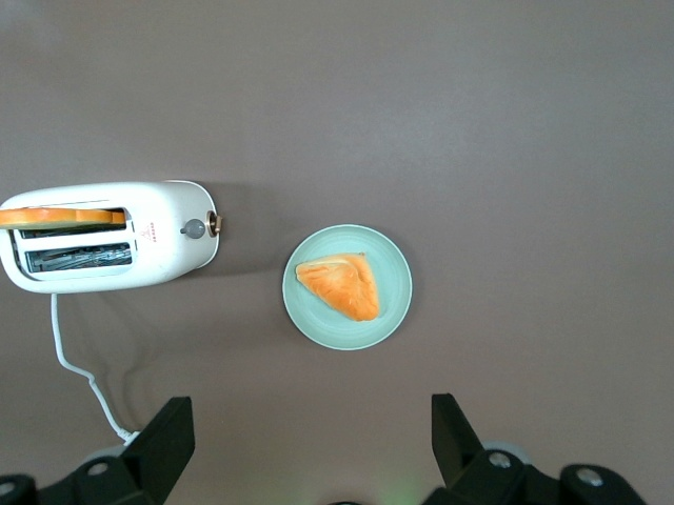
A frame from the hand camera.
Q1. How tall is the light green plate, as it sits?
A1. Its top is 0.018 m up.

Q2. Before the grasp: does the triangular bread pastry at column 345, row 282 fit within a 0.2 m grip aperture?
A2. yes

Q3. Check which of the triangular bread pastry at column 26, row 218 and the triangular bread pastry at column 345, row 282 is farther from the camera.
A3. That's the triangular bread pastry at column 345, row 282.

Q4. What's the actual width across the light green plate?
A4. I'd say 0.200 m.

